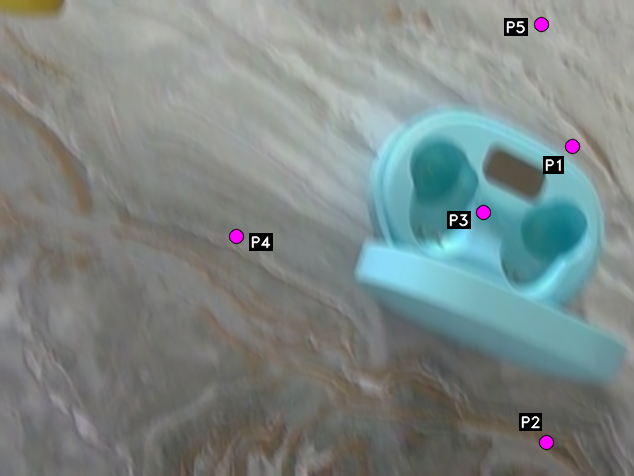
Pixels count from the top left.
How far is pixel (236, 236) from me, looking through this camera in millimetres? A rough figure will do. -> 176
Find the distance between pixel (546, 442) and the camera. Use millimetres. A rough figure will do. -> 194
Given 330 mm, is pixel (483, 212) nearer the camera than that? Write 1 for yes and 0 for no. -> 1
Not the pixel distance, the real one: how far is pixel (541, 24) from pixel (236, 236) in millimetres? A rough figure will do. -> 97
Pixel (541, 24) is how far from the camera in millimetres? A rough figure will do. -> 193
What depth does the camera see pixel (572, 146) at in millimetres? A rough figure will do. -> 195
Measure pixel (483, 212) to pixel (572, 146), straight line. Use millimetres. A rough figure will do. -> 42
